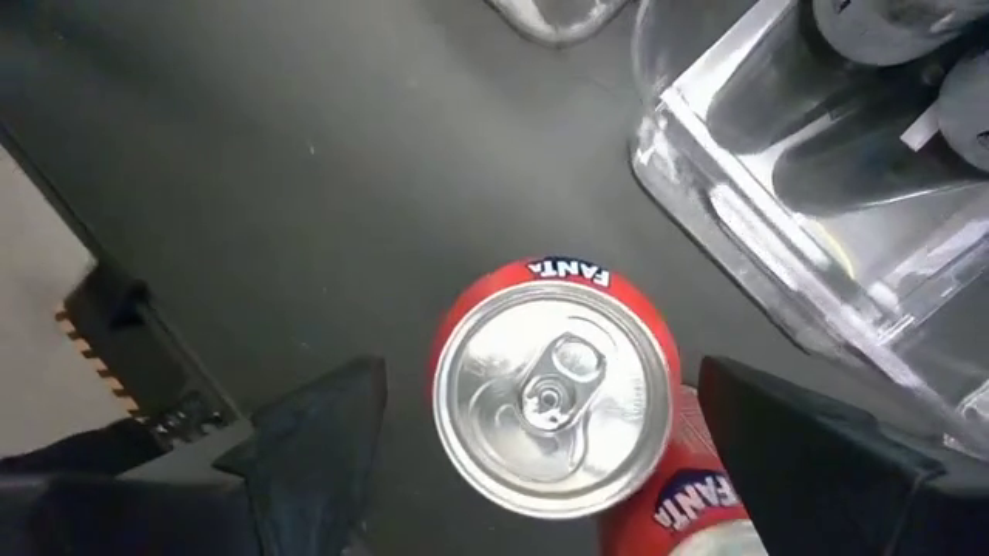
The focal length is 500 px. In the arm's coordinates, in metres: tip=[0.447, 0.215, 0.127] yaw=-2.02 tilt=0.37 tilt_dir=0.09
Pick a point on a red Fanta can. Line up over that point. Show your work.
Red Fanta can: at (552, 405)
Going straight down, the gripper lands at: (548, 360)
Error right in the image ≈ 0.002 m
Error up in the image ≈ -0.010 m
Image right, in the arm's axes = (cos(yaw), sin(yaw)) = (cos(-2.02), sin(-2.02)) = (-0.434, -0.901)
Image up, in the arm's axes = (-sin(yaw), cos(yaw)) = (0.901, -0.434)
Move = error right × image right + error up × image up = 0.002 × (-0.434, -0.901) + (-0.010) × (0.901, -0.434) = (-0.010, 0.003) m
New position = tip + move = (0.447, 0.215) + (-0.010, 0.003) = (0.437, 0.218) m
Distance to move = √((-0.010)² + 0.003²) = 0.010 m
Lined up before the move (within 0.02 m)? 0.010 < 0.02, so yes
